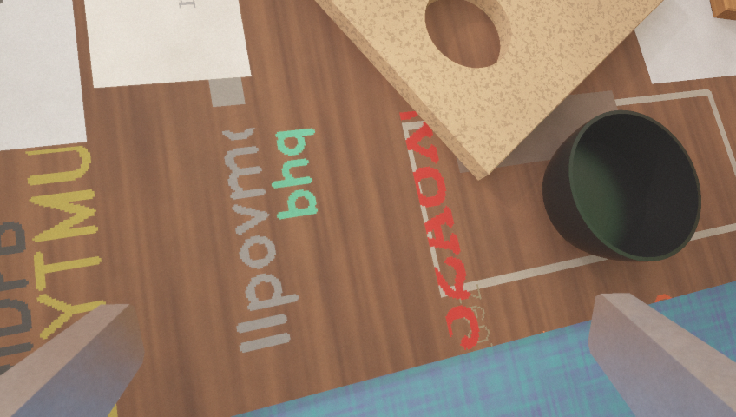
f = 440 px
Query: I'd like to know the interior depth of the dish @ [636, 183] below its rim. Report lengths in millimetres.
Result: 20
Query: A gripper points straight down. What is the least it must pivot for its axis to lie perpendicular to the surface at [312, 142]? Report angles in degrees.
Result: 0
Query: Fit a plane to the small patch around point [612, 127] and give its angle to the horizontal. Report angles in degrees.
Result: 79
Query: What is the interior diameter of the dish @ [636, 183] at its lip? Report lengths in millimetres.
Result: 55
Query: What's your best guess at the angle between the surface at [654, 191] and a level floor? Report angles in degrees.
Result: 73
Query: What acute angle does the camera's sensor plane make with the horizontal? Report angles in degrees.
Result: 18
